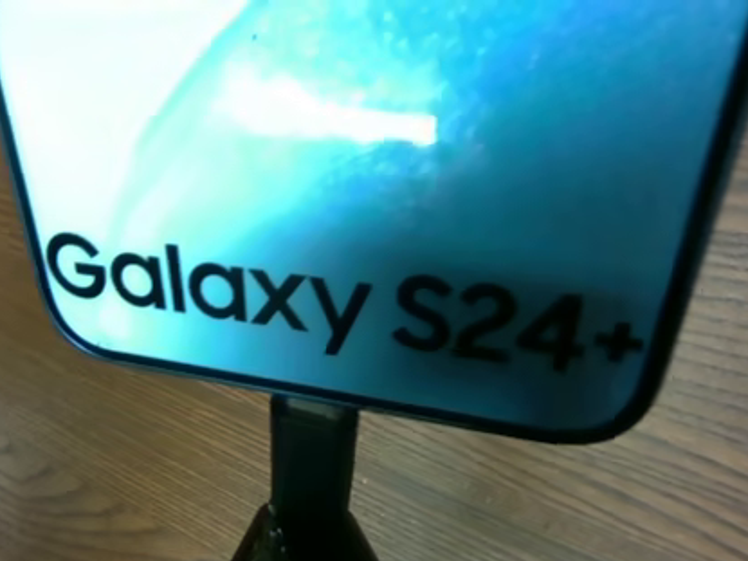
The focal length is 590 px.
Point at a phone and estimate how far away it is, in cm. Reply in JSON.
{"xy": [368, 197], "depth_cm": 5.9}
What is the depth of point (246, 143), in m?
0.060
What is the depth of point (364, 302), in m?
0.063
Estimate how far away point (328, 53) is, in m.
0.054
